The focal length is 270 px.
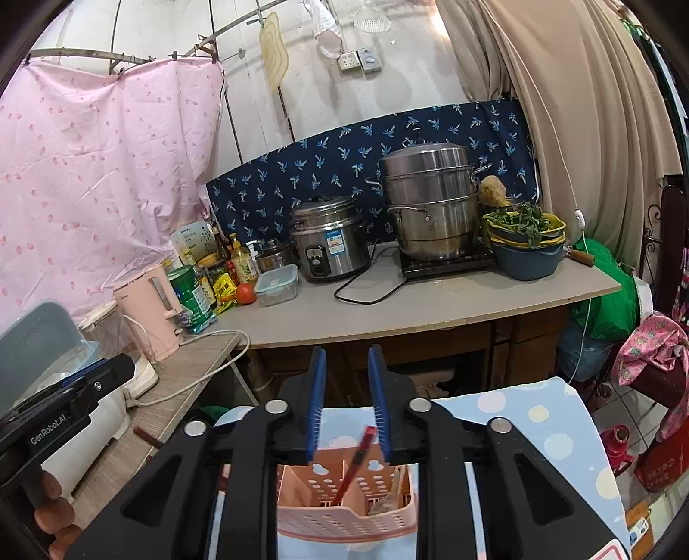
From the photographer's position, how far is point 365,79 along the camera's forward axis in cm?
90.2

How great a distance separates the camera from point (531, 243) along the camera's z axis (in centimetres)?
51.4

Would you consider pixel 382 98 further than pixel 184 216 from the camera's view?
No

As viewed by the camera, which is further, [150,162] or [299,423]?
[150,162]

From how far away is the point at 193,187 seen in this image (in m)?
0.988

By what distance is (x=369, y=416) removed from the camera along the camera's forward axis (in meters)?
0.414

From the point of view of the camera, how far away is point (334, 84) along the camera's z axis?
930 mm

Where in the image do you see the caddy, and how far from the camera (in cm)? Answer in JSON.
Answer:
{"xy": [344, 513], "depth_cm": 16.4}

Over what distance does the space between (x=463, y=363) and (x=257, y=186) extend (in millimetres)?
1188

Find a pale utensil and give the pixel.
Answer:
(387, 500)

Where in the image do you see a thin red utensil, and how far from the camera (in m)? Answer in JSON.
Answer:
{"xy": [355, 463], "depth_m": 0.221}

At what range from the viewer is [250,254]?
3.496 feet

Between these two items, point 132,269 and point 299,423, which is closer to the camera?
point 299,423

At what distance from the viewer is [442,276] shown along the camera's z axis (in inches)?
29.26

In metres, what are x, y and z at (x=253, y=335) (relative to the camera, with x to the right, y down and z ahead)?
(-0.257, 0.127, 0.702)

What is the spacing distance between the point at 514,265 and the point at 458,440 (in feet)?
2.249

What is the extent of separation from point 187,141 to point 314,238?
0.779 metres

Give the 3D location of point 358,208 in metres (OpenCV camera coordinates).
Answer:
(0.053, -0.335, 1.077)

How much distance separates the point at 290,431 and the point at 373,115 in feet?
3.982

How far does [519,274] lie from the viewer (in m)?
0.603
